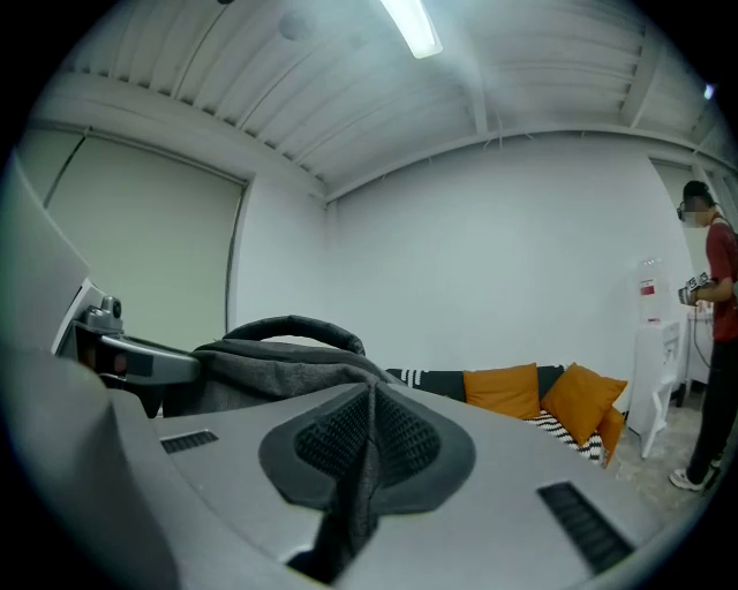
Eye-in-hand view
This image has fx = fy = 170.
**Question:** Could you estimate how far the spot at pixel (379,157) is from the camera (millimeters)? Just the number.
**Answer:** 2022

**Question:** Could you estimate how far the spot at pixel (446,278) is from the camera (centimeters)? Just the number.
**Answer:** 172.4

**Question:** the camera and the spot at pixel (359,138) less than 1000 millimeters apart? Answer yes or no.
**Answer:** No.

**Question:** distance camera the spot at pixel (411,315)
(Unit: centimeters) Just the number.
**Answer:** 188.0

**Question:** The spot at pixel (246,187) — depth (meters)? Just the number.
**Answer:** 1.707

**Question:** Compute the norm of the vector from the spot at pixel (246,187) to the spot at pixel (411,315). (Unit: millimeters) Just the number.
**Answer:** 2538

